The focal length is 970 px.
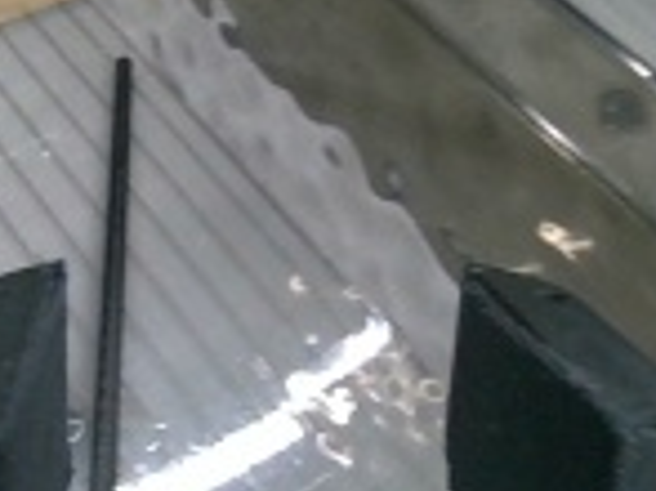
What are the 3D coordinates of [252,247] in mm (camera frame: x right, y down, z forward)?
(-19, 1, 229)

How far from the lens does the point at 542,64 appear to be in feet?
0.63

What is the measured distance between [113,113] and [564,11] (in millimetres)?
115

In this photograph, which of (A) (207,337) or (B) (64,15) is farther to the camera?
(B) (64,15)

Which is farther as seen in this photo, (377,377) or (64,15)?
(64,15)

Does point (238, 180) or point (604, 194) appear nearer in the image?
point (604, 194)

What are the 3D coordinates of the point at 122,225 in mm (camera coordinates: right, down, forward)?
(-49, -5, 224)

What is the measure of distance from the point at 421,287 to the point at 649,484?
0.13 m

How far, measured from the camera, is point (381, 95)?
194 millimetres

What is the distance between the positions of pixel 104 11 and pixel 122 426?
0.411ft

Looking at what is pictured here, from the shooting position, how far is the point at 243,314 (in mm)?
218

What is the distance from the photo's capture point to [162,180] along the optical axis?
0.24 meters

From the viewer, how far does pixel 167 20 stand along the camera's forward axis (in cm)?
24.3

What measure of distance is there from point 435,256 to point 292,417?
4.5 cm

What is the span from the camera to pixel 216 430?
0.20m

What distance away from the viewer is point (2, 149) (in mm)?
231

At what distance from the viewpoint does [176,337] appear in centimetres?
21.1

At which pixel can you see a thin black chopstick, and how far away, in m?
[109, 417], 0.196 m
